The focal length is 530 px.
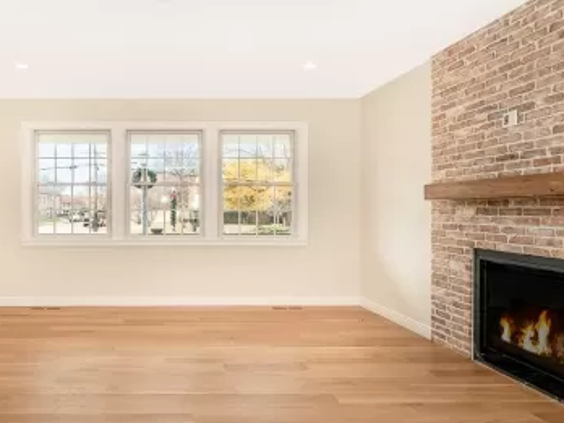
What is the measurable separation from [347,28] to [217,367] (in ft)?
8.90

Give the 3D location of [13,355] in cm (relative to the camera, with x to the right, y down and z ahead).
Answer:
(-216, 117, 391)

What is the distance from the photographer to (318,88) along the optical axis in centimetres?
606

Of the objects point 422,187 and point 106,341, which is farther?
point 422,187

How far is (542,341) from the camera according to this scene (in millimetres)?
3983

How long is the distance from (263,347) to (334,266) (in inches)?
87.9

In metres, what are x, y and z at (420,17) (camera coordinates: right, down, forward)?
(0.91, -1.37, 4.03)

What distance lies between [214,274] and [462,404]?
3.38 meters

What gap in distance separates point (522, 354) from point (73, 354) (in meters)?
3.31

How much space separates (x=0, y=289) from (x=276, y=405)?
409 centimetres

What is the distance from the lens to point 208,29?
396cm

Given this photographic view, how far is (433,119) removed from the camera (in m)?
5.12

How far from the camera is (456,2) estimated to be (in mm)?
3811

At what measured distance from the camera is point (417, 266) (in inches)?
216

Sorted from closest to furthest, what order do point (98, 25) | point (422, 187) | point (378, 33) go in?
point (98, 25)
point (378, 33)
point (422, 187)

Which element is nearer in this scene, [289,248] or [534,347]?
[534,347]

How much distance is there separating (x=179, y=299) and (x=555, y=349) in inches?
148

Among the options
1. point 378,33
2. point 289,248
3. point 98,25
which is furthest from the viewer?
point 289,248

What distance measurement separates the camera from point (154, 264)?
6.18 metres

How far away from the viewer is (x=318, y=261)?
6.60m

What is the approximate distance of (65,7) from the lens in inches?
129

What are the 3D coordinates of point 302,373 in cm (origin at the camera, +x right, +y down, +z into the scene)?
(11, 117, 396)

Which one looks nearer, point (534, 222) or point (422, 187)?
point (534, 222)
